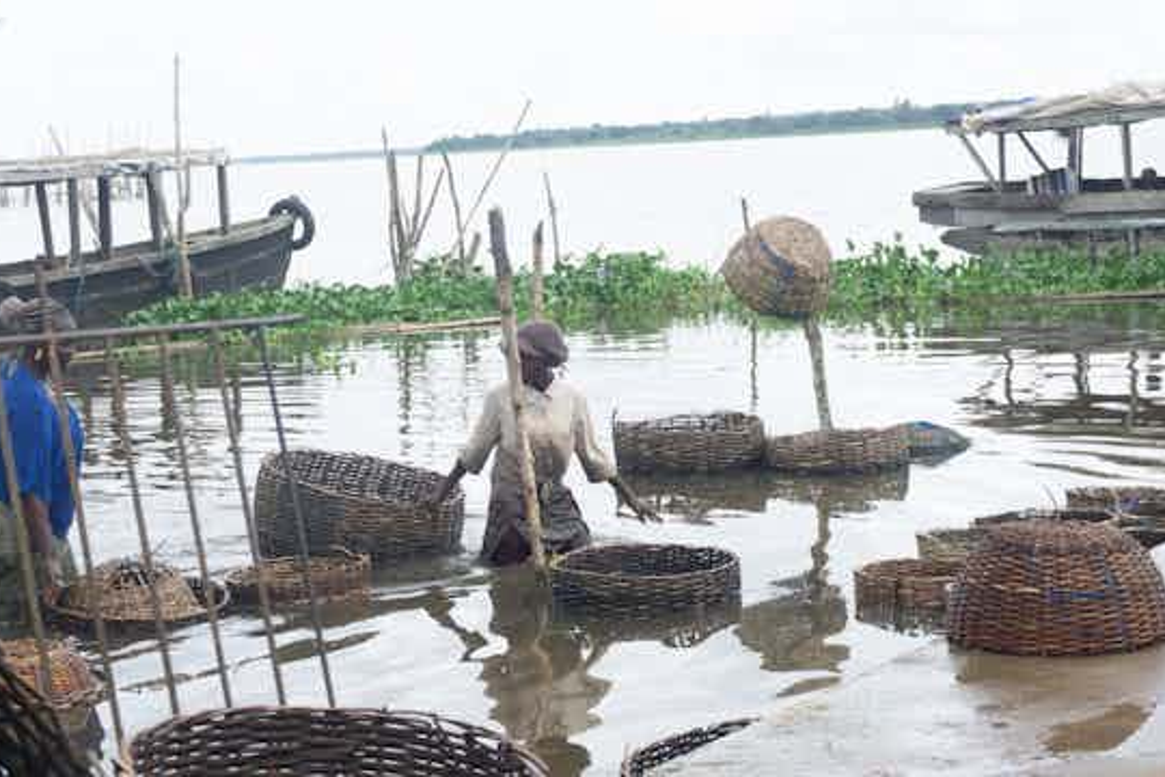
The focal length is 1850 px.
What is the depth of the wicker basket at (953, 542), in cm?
833.6
